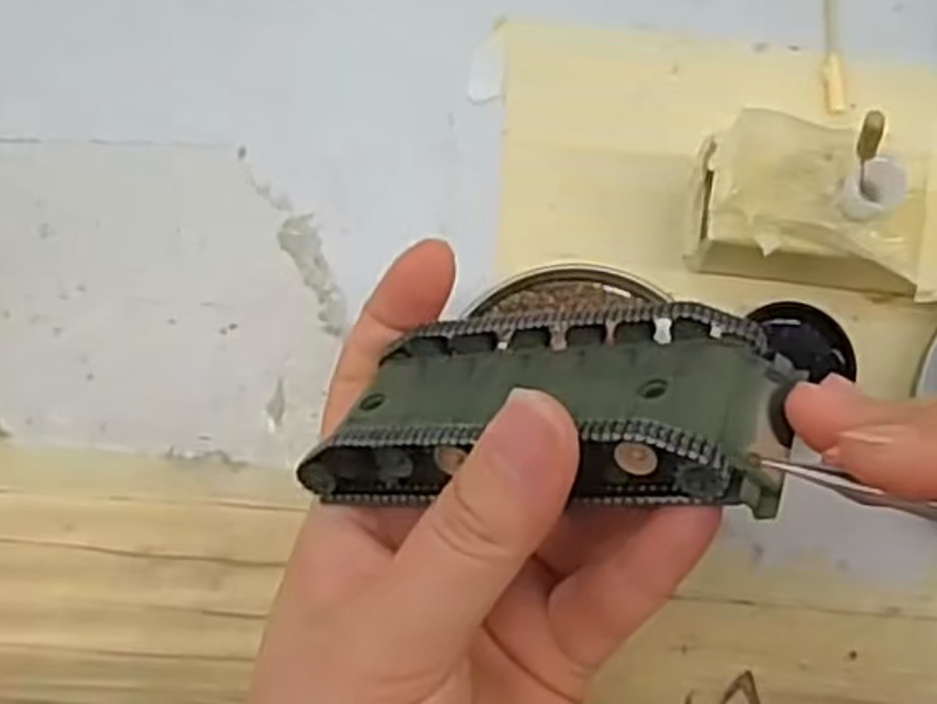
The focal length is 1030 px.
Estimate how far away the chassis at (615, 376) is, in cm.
21.2
